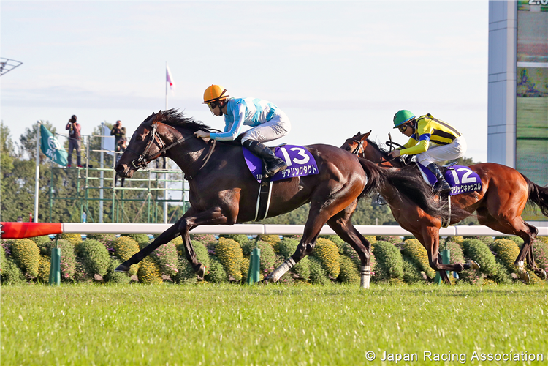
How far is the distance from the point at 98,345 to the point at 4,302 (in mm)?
3591

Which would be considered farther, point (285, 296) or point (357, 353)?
point (285, 296)

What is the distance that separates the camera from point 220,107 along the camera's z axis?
1316 cm

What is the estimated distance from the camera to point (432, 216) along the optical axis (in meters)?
14.5

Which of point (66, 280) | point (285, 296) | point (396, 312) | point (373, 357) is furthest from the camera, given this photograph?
point (66, 280)

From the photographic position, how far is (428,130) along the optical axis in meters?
15.1

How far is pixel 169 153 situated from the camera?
1302cm

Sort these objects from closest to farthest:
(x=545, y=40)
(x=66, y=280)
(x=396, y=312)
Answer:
(x=396, y=312)
(x=66, y=280)
(x=545, y=40)

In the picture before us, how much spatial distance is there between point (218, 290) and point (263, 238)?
3986 millimetres

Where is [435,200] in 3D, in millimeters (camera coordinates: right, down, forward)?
(1923, 214, 14687)

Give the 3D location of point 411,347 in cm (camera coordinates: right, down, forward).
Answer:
(77, 93, 696)

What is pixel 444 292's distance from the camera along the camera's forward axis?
13.2 m

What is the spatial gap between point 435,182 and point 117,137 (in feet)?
74.0

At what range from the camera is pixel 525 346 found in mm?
7098

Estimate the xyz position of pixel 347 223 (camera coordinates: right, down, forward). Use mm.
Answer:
(852, 471, 14281)

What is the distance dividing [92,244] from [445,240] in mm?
5226

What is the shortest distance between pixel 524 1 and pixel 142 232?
19.6m

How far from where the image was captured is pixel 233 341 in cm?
719

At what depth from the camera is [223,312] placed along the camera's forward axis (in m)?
9.20

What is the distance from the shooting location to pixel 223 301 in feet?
34.9

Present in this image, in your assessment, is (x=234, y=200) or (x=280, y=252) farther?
(x=280, y=252)

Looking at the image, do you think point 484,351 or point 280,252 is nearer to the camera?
point 484,351

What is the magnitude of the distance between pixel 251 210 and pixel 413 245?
5.12 metres
